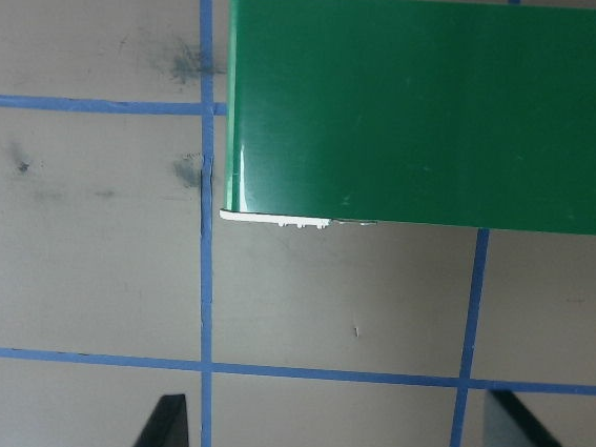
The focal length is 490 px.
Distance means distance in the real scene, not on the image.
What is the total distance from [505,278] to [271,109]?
9.96 inches

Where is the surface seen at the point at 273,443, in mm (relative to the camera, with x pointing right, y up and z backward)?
(-24, -214, -474)

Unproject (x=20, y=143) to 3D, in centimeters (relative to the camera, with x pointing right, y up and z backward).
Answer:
(-24.2, 7.0, -42.3)

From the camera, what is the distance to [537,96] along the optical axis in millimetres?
325

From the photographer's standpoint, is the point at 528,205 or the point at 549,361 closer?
the point at 528,205

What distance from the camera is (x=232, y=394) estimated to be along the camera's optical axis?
465mm

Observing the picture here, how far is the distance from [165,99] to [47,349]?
0.872 feet

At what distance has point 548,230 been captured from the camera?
34.0 centimetres

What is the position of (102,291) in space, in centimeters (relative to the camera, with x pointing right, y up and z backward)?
(-18.1, -6.3, -44.9)

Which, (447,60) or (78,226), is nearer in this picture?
(447,60)

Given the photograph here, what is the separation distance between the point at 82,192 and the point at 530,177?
363 mm

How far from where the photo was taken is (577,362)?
0.44m

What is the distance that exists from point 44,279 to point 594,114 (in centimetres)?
46.8

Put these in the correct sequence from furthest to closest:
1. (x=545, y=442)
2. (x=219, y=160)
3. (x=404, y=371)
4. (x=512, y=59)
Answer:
1. (x=404, y=371)
2. (x=219, y=160)
3. (x=512, y=59)
4. (x=545, y=442)

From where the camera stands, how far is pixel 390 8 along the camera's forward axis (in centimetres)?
31.8

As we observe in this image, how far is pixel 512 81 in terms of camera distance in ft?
1.06

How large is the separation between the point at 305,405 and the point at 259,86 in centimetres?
29.9

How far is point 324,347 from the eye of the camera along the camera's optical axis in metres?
0.45

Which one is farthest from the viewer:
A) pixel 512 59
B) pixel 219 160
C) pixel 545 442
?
pixel 219 160

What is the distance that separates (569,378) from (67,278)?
469 mm

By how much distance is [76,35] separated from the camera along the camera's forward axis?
1.317ft

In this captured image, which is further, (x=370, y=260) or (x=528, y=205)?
(x=370, y=260)

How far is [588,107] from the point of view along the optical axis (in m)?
0.33
